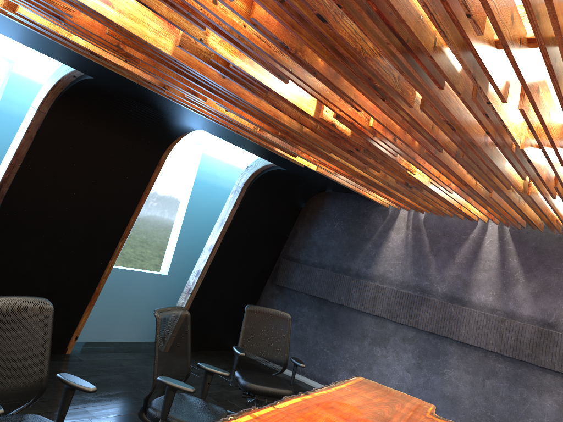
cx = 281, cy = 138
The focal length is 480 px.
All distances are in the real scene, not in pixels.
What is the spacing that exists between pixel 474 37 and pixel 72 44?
8.73 feet

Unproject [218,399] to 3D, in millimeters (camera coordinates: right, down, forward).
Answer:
(-756, 3139, 5794)

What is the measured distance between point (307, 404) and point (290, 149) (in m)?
2.40

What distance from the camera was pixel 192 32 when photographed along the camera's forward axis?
272cm

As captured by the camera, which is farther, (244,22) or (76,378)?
(76,378)

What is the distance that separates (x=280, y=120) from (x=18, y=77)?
375 centimetres

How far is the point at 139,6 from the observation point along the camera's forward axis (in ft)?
9.62

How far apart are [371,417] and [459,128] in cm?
235

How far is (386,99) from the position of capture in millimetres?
2982

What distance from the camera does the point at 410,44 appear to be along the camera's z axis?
7.30 feet

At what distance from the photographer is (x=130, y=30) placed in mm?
2886

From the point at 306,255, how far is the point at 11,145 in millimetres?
5003

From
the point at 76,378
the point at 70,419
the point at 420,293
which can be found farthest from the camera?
the point at 420,293

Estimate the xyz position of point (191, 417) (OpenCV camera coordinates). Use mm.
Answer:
(-651, 2022, 3490)

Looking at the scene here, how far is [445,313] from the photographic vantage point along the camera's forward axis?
6688 mm

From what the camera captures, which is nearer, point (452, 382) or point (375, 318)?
point (452, 382)

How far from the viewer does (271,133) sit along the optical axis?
463 cm

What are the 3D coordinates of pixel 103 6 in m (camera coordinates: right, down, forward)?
(-1.01, -0.75, 2.74)

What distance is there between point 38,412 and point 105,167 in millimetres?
2510

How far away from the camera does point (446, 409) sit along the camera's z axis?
6.32m

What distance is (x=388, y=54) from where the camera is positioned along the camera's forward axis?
2.37 meters

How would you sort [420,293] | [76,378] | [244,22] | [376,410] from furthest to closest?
1. [420,293]
2. [376,410]
3. [76,378]
4. [244,22]

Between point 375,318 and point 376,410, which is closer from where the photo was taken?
point 376,410
